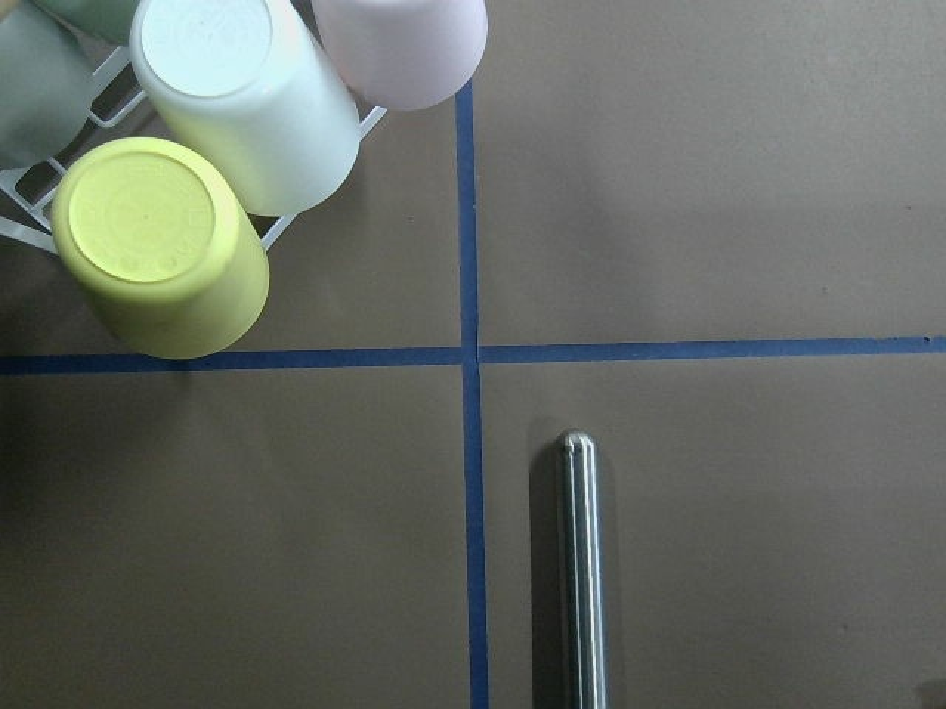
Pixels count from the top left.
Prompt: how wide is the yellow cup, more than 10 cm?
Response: no

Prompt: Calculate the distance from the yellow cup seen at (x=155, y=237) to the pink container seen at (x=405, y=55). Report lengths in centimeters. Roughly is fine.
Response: around 12 cm

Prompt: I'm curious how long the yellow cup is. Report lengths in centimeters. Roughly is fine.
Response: around 9 cm

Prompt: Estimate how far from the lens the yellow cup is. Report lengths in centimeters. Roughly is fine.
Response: around 22 cm

